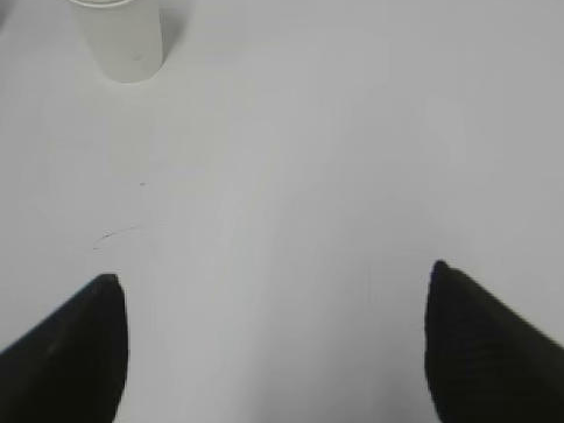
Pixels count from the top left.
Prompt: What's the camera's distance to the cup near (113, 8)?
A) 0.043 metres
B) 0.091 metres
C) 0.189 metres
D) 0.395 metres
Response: D) 0.395 metres

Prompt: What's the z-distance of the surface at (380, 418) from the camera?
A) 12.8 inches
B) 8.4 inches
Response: A) 12.8 inches

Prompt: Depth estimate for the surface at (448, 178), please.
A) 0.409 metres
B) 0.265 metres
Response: A) 0.409 metres

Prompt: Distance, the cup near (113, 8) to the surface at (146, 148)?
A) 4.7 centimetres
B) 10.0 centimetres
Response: B) 10.0 centimetres

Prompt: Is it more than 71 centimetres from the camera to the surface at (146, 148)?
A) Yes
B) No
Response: B) No

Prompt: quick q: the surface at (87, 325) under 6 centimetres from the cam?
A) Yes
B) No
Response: B) No

